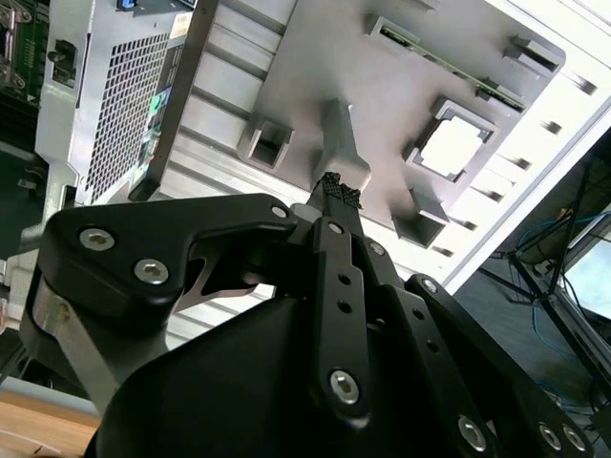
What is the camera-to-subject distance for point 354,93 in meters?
0.330

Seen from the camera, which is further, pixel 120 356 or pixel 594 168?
pixel 594 168

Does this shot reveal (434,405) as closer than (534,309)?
Yes

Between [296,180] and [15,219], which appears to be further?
[296,180]

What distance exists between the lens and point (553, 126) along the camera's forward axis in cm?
34.5

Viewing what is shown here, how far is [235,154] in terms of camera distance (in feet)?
1.216

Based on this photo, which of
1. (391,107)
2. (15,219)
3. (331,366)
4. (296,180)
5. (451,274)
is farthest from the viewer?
(451,274)

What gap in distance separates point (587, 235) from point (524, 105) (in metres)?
1.212

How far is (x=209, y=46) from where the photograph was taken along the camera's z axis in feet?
1.049

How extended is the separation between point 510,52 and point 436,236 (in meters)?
0.164

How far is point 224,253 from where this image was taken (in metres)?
0.103

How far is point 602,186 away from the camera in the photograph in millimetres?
1241

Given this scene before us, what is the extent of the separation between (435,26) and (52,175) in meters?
0.294

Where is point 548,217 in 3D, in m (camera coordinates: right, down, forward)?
(0.871, -0.036, 1.336)

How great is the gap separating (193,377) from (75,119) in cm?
17.3

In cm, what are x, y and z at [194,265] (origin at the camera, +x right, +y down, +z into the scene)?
(-2.8, 1.0, 9.6)

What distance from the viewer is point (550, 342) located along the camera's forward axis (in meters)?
1.650

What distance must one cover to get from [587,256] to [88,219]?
5.057 ft

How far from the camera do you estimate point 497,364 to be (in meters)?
0.092

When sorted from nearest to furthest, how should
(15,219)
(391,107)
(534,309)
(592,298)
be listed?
(15,219) < (391,107) < (592,298) < (534,309)

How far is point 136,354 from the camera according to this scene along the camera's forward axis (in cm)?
6.9

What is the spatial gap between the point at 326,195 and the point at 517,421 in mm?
100

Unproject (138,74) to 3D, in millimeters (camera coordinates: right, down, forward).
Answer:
(-106, -98, 241)
